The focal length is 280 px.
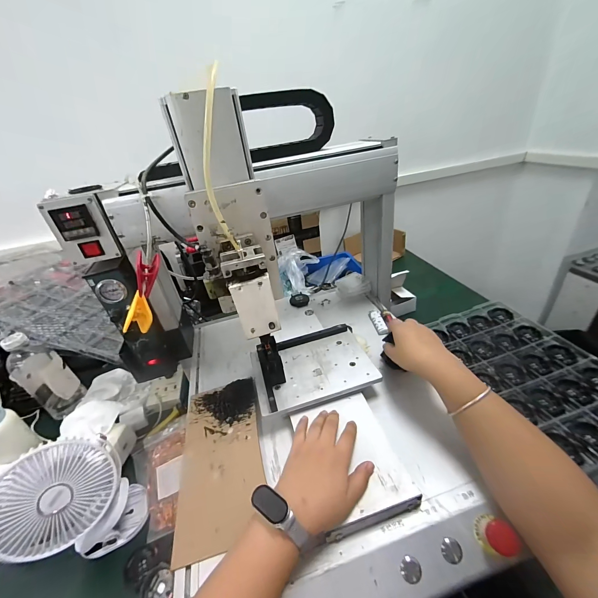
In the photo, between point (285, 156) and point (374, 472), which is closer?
point (374, 472)

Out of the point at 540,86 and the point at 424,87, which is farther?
the point at 424,87

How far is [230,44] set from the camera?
147.2 cm

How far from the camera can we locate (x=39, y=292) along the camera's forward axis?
2.320ft

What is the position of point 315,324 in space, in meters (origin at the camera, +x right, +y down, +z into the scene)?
(0.036, 0.055, 0.618)

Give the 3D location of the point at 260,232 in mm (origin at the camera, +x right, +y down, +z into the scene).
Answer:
(-59, -102, 432)

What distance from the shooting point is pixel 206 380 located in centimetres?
55.7

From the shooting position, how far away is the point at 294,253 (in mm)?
1036

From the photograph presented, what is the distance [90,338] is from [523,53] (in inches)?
73.11

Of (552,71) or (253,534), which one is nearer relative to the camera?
(253,534)

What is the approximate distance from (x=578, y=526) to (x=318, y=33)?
77.58 inches

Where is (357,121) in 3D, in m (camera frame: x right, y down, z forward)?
(0.383, -1.156, 1.838)

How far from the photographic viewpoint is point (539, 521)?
0.284 m

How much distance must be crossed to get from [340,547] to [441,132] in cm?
196.0

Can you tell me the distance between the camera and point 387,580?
29.5cm

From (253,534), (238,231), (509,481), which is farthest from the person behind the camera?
(238,231)

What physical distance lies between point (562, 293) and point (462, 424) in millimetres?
1330

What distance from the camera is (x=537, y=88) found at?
1.136 m

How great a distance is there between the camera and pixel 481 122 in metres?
1.421

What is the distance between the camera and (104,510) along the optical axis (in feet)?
1.451

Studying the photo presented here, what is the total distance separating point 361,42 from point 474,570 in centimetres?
203.5

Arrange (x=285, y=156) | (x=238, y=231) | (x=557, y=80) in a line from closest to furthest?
(x=238, y=231) < (x=285, y=156) < (x=557, y=80)

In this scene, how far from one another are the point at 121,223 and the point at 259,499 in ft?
1.434
